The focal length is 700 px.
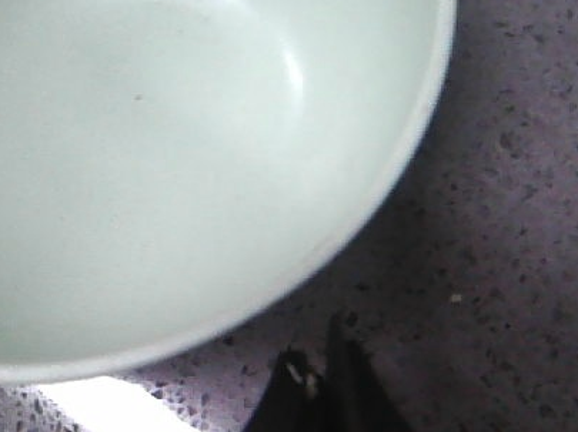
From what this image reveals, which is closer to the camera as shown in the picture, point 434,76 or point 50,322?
point 434,76

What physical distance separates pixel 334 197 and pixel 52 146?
6.8cm

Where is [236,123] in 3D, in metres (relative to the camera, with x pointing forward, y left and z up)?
(0.161, 0.012, 0.021)

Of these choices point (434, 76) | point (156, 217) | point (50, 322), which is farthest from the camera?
point (156, 217)

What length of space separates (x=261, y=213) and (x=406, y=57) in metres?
0.053

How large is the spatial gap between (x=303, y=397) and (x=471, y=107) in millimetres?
91

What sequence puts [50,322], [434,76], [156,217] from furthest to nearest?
[156,217], [50,322], [434,76]

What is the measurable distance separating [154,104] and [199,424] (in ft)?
0.236

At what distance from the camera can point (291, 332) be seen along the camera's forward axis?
0.493ft

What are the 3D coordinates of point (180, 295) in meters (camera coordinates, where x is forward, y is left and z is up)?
(0.143, 0.022, -0.016)

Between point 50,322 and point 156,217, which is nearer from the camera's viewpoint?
point 50,322

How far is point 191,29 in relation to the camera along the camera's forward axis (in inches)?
6.53

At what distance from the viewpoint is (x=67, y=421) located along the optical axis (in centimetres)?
14.9

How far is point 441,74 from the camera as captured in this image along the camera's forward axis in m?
0.100

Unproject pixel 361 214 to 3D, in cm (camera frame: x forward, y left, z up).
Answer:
(10.0, -1.0, 0.0)

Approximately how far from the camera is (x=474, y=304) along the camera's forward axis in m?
0.149

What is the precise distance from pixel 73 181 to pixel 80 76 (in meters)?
0.026

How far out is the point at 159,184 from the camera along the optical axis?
15.8 centimetres

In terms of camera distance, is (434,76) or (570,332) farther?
(570,332)

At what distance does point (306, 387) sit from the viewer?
99 millimetres

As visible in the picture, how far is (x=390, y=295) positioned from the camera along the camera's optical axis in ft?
0.495

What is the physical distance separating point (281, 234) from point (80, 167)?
0.049 meters

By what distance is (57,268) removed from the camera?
0.154 meters
